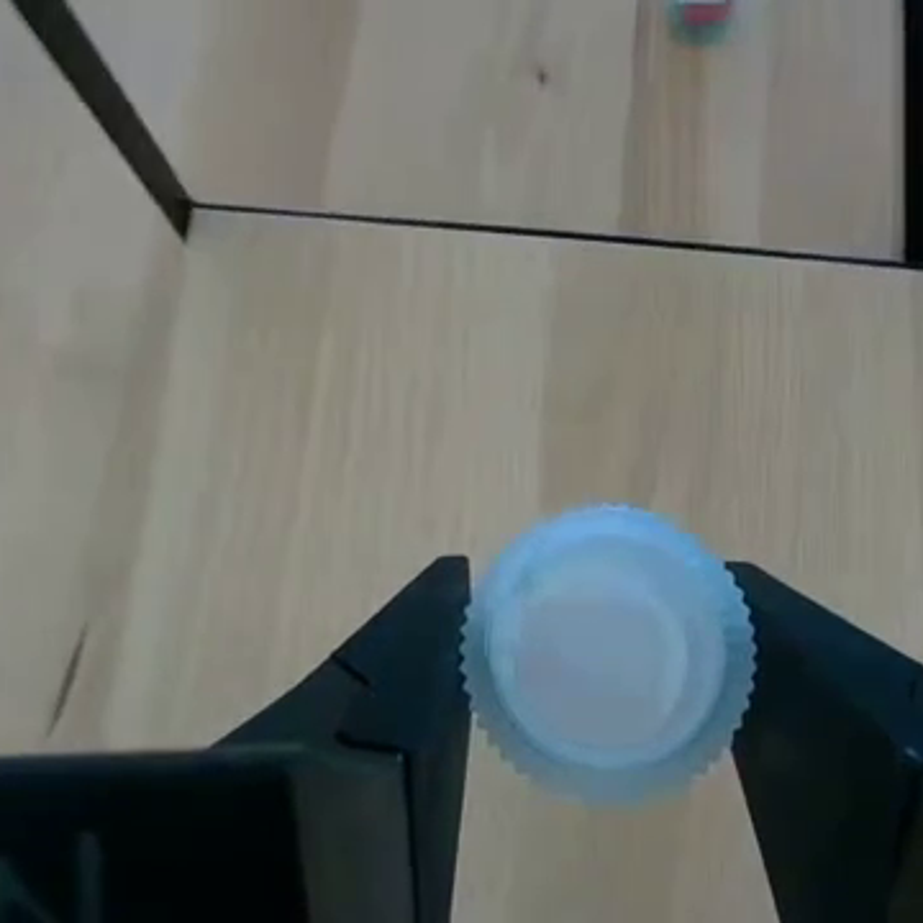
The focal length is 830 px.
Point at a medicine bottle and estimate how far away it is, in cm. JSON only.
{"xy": [611, 652], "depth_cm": 9.0}
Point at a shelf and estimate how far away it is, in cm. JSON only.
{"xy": [547, 385], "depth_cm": 20.6}
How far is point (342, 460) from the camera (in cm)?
19.8
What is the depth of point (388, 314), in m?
0.208
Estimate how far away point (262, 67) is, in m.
0.275
